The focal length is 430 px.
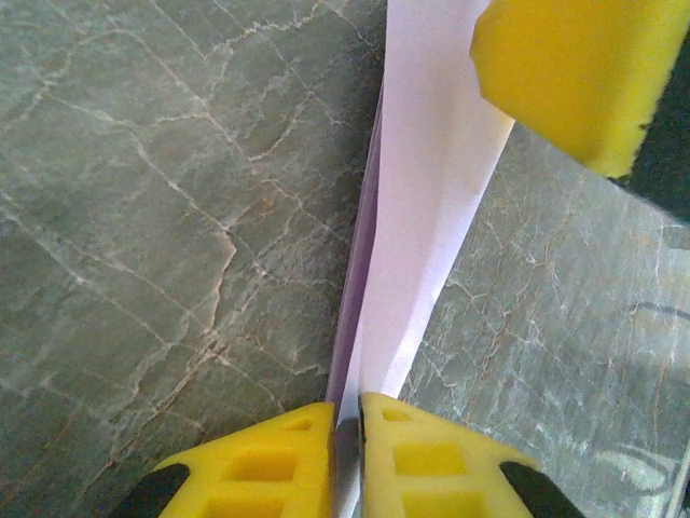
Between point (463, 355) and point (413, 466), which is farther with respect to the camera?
point (463, 355)

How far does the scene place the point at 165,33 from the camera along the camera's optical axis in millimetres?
74

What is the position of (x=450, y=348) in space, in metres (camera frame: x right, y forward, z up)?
(0.033, 0.125, -0.026)

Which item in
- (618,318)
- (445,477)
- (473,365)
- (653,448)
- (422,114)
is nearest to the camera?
(445,477)

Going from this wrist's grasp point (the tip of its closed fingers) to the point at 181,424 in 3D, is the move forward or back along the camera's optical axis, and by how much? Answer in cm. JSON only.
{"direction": "back", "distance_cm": 1.7}

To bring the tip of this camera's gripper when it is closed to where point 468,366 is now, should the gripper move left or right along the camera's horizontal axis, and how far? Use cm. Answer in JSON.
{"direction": "right", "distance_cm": 3.9}

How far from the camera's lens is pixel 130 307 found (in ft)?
0.233

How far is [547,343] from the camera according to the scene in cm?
16.3

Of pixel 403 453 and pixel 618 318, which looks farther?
pixel 618 318

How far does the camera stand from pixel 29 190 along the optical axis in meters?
0.062

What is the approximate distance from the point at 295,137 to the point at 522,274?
101mm

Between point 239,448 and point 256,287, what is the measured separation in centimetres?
3.0

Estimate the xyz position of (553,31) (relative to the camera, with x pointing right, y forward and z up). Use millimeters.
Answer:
(33, 65, 35)

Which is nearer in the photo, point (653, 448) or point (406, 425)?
point (406, 425)

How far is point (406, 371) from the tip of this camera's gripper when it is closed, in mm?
27

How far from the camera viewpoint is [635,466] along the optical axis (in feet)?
0.749

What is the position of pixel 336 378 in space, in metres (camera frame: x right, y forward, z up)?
(-0.001, 0.097, -0.027)

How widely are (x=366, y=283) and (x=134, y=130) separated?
59 mm

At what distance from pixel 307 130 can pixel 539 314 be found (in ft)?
0.383

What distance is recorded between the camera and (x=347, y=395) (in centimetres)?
9.4

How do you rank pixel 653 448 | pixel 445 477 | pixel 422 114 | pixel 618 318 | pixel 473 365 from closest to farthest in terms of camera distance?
pixel 445 477
pixel 422 114
pixel 473 365
pixel 618 318
pixel 653 448

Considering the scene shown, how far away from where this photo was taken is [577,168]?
0.587 ft

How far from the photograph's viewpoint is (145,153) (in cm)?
7.2

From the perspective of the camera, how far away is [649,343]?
0.240 meters

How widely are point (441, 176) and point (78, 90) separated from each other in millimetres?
88

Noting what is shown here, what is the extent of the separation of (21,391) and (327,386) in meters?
0.057

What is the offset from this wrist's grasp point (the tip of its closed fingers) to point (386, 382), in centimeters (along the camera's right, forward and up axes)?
(1.1, 1.4, 0.4)
